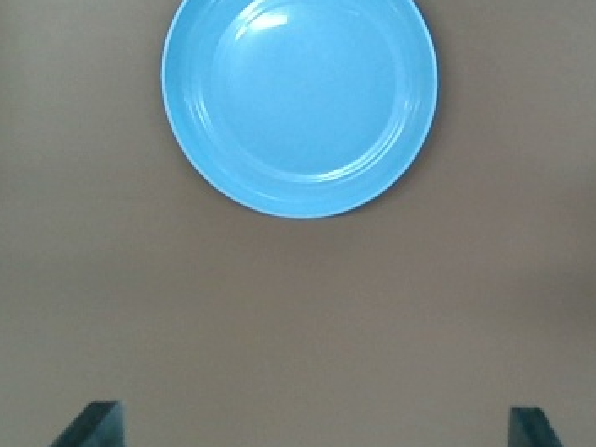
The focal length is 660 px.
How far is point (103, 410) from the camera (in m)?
0.142
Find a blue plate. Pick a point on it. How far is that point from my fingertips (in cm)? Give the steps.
Where the fingertips would meet: pixel (322, 422), depth: about 16.4 cm
Blue plate: pixel (299, 56), depth: about 48.3 cm
Ahead = object depth - fingertip depth = 48.3 - 16.4 = 31.9 cm
Right of the fingertips: about -3.8 cm
Down from the fingertips: about -15.5 cm
Straight-line distance = sqrt(ahead^2 + right^2 + down^2) = sqrt(31.9^2 + (-3.8)^2 + (-15.5)^2) = 35.7 cm
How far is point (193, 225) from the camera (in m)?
0.521
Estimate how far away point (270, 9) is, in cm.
47.7
